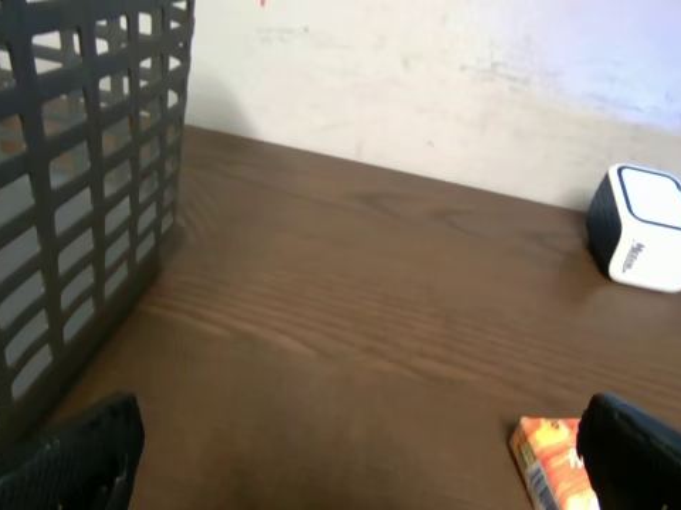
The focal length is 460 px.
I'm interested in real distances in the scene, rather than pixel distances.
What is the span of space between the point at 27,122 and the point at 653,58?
0.582 m

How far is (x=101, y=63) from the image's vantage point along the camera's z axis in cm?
19.6

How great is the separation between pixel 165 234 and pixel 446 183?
0.379 m

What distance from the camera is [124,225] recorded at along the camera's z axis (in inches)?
10.29

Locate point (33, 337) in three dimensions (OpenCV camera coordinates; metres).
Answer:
(-0.142, 0.038, 0.217)

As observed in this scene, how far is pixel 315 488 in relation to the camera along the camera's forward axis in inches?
9.66

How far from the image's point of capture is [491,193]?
59.6 centimetres

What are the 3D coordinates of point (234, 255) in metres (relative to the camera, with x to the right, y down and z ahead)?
(-0.091, 0.001, 0.402)

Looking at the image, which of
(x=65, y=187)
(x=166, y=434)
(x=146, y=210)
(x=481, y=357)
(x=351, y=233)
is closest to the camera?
(x=65, y=187)

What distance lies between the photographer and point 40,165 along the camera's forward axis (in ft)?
0.568

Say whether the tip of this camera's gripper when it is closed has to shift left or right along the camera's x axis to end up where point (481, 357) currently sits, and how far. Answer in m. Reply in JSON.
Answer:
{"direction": "right", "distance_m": 0.104}

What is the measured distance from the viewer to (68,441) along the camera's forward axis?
77 mm

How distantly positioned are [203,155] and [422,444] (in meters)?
0.419

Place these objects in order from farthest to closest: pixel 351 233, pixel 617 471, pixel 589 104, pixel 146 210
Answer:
1. pixel 589 104
2. pixel 351 233
3. pixel 146 210
4. pixel 617 471

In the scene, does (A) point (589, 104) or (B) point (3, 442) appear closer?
(B) point (3, 442)

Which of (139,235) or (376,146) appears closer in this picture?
(139,235)

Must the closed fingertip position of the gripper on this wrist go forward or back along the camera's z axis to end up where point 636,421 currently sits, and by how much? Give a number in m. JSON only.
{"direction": "back", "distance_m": 0.018}

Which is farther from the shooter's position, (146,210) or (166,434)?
(146,210)

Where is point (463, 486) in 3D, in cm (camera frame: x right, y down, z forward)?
(7.0, 13.2, 25.7)

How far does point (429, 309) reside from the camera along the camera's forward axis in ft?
1.252

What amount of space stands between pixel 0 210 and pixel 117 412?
124 mm

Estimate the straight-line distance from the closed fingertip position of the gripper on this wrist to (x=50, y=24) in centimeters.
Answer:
16.6

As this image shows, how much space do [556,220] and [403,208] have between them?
200mm

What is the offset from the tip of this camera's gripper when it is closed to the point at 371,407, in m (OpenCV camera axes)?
(0.017, 0.063, 0.198)

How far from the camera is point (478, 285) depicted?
422mm

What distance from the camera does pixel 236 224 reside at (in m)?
0.442

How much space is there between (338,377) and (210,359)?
0.279 feet
